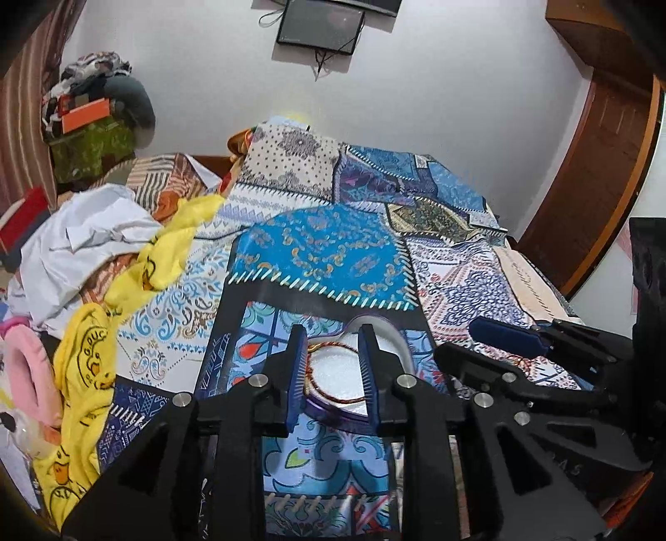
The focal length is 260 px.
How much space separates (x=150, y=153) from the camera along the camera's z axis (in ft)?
3.915

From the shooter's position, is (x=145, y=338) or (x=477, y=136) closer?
(x=145, y=338)

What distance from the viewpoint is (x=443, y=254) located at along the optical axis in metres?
0.364

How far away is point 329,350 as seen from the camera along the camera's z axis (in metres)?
0.196

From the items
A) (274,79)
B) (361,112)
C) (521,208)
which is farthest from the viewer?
(521,208)

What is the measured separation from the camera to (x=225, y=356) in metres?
0.188

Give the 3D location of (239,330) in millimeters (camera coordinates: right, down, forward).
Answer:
(-81, 53, 205)

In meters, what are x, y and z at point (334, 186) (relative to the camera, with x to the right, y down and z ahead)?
(0.002, -0.195, 0.587)

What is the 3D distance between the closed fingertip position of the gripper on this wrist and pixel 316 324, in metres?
0.108

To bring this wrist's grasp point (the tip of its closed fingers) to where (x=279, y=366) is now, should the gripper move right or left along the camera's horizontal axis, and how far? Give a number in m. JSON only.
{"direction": "left", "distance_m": 0.020}

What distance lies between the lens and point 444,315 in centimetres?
27.5

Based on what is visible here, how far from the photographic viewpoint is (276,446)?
0.145m

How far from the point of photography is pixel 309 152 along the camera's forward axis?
56.4 centimetres

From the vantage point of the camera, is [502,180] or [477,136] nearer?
[477,136]

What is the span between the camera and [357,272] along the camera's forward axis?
0.303 m

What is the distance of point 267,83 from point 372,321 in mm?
1399

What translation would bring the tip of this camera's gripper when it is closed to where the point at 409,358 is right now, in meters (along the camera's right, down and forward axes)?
(0.065, 0.042, 0.072)

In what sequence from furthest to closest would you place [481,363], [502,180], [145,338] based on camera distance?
[502,180]
[145,338]
[481,363]

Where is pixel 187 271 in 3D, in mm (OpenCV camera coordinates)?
(-156, 3, 240)

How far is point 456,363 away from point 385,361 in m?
0.058

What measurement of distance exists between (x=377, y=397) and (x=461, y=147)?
177.7 cm

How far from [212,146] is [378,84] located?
101.7 centimetres

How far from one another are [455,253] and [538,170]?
79.85 inches

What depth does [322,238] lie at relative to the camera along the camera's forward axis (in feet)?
1.084

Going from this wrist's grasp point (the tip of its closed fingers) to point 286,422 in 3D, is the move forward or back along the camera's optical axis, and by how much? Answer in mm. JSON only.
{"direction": "back", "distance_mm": 66}

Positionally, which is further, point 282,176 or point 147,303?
point 282,176

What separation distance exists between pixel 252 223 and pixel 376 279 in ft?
0.897
